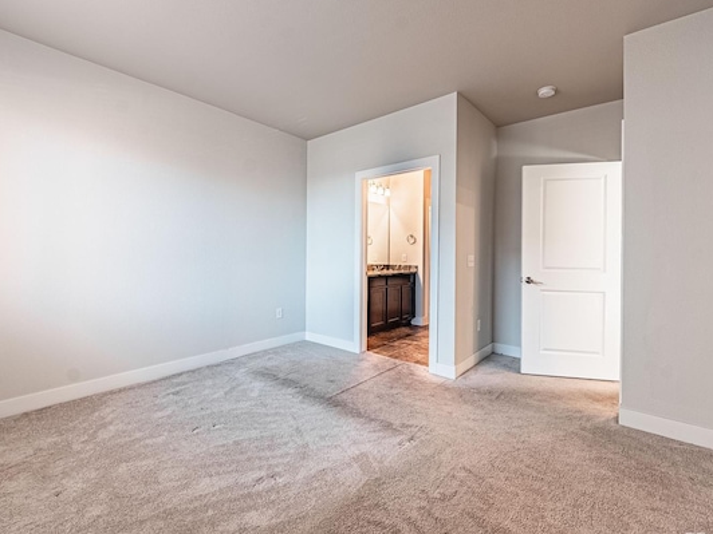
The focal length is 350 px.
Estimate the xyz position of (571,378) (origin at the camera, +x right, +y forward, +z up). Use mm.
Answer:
(2007, 3370, -1041)

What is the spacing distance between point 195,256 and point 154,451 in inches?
74.9

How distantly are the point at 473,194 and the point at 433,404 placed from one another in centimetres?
210

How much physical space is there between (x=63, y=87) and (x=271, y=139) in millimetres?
1994

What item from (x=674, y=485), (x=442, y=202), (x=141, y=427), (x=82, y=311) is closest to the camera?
(x=674, y=485)

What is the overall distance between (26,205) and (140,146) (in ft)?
3.19

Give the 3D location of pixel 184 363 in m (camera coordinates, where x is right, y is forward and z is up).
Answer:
(-1.68, 3.34, -0.94)

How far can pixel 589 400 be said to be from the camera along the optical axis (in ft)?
9.39

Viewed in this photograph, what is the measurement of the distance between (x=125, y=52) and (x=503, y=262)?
414cm

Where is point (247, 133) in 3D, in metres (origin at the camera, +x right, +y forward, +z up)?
(-1.23, 3.87, 1.51)

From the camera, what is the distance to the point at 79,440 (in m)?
2.07

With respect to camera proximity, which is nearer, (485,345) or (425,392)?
(425,392)

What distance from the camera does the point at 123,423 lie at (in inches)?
90.4

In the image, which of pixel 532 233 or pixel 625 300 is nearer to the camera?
pixel 625 300

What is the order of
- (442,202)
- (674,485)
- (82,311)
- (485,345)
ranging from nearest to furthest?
(674,485)
(82,311)
(442,202)
(485,345)

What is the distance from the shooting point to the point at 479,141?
372cm

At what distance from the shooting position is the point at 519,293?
13.3 feet

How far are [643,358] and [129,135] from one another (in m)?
4.27

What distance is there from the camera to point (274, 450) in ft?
6.70

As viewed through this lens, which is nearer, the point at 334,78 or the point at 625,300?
the point at 625,300

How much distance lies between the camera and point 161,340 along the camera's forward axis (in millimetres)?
3177

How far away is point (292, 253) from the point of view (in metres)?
4.46

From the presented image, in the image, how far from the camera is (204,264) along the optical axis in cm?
350
